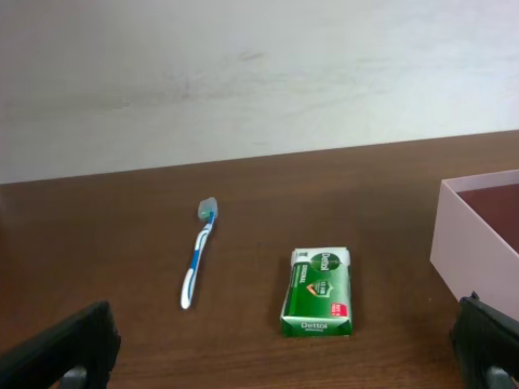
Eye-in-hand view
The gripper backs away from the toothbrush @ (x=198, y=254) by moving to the right.
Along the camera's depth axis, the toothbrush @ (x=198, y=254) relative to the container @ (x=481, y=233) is farther.
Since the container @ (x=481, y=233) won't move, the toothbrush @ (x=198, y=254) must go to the right in the image to meet it.
